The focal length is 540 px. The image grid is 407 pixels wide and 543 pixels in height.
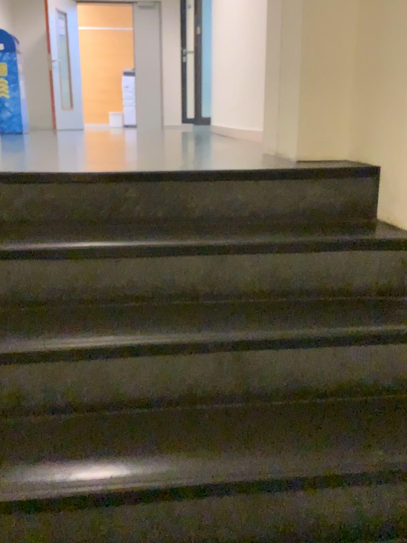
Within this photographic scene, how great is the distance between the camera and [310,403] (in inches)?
50.7

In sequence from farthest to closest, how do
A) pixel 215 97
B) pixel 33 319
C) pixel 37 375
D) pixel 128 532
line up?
pixel 215 97 > pixel 33 319 > pixel 37 375 > pixel 128 532

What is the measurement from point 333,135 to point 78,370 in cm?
125

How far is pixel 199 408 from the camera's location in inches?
49.2

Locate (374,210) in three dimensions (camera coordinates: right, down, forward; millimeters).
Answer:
(547, -194, 1736)

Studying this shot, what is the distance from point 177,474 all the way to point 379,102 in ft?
4.12

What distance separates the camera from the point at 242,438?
1.17 m

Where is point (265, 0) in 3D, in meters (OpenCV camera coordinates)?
(0.39, -1.71, 3.39)

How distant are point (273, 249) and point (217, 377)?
0.42 meters

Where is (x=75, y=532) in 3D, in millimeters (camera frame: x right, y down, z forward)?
(-236, 482, 1015)

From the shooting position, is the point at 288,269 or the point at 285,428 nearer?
the point at 285,428

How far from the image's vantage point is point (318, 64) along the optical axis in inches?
75.7

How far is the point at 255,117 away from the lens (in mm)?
3914

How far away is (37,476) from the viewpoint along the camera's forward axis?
1.02 metres

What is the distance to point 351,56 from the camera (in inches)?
72.1

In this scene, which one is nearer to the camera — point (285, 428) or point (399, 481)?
point (399, 481)

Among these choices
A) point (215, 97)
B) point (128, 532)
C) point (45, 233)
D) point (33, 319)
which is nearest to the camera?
point (128, 532)

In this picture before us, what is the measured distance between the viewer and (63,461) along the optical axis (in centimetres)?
107

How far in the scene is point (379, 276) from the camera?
152 centimetres

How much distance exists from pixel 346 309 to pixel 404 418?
1.10ft

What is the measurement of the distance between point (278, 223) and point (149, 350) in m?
0.67

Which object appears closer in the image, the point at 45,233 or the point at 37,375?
the point at 37,375

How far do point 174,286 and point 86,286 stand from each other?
235 mm
